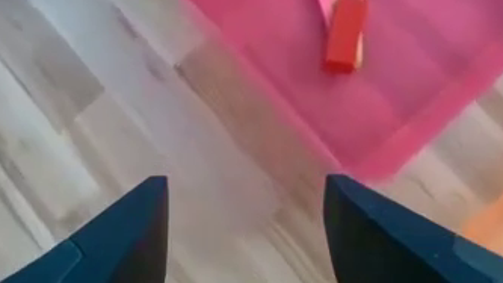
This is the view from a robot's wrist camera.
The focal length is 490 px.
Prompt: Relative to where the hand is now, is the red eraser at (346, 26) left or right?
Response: right

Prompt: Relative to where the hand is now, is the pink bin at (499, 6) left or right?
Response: right

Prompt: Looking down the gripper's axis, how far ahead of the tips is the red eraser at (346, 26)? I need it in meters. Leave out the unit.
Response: 0.216

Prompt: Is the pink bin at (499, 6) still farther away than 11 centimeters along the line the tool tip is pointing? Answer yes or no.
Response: Yes.

